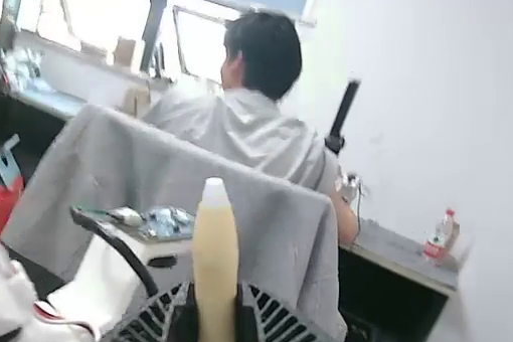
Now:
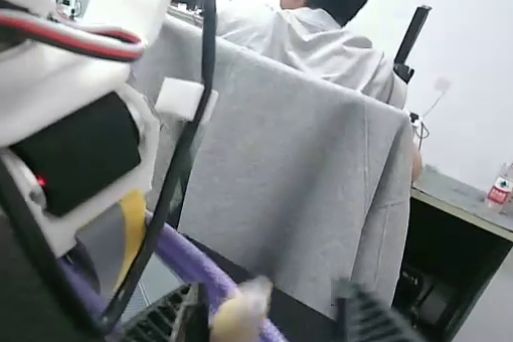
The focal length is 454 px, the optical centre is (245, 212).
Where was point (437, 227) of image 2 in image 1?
[379, 282]
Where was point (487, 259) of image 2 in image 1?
[426, 310]
